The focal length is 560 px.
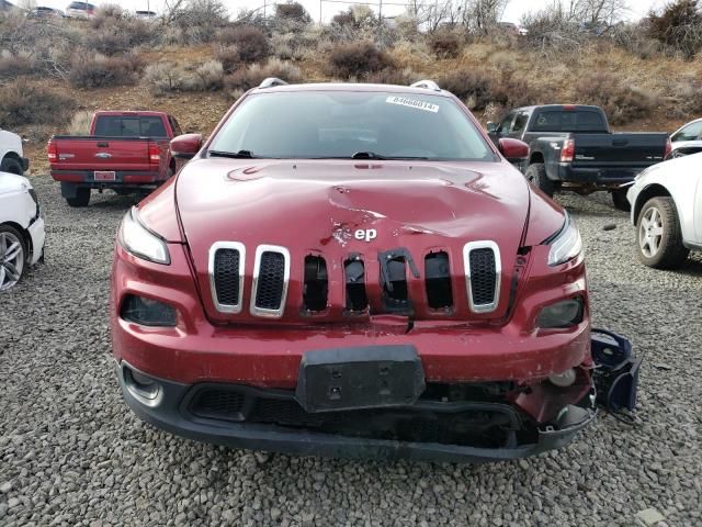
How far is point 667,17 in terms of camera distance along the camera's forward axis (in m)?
25.5

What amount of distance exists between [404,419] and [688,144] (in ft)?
30.6

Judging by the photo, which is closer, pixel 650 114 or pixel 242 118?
pixel 242 118

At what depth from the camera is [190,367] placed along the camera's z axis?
6.23 feet

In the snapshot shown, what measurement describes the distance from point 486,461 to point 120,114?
11.0 m

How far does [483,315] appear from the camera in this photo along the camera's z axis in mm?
1975

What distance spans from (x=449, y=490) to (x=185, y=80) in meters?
22.9

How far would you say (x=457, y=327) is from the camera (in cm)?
196

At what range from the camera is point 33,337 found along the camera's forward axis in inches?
147

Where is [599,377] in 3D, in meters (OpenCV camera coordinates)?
(1.27, 0.58, 2.83)

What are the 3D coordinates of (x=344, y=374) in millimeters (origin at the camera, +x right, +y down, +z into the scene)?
(-20, 364, 1816)

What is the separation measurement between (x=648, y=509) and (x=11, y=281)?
5015 mm

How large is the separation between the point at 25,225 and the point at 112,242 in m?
1.91

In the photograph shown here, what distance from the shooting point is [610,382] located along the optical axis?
2775mm

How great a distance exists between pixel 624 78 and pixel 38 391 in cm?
2556

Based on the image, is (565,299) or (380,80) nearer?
(565,299)

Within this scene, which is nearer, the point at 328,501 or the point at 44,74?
the point at 328,501

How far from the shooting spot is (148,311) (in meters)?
2.05

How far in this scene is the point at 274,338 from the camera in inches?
75.0

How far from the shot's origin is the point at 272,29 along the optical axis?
2931 cm

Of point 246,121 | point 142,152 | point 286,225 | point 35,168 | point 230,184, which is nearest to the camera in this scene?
point 286,225

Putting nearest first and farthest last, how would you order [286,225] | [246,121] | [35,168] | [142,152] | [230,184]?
[286,225], [230,184], [246,121], [142,152], [35,168]

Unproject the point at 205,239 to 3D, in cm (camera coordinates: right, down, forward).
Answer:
(-53, -9, 203)
